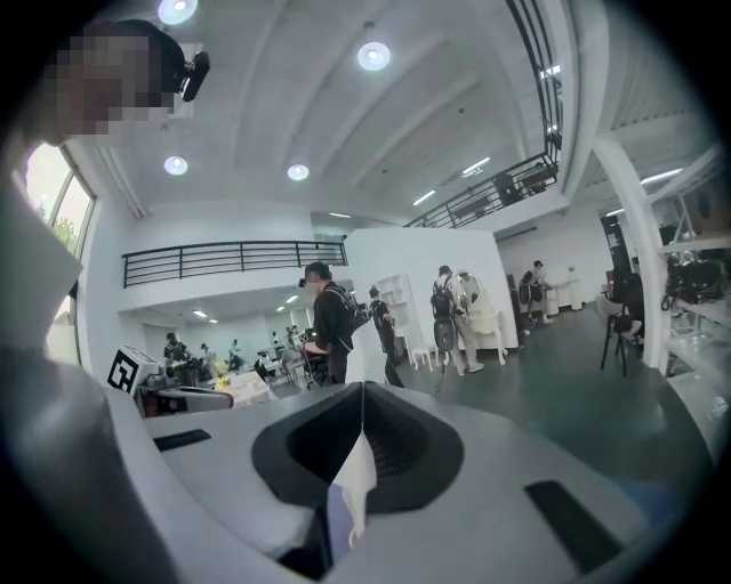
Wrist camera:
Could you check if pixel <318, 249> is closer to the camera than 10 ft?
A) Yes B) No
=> B)
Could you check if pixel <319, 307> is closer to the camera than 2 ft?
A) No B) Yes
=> A)
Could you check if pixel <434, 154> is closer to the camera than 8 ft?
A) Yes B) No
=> B)
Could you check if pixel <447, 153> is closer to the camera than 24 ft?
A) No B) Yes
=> B)
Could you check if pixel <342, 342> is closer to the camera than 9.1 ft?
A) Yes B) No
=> A)
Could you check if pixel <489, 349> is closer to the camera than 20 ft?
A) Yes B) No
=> A)
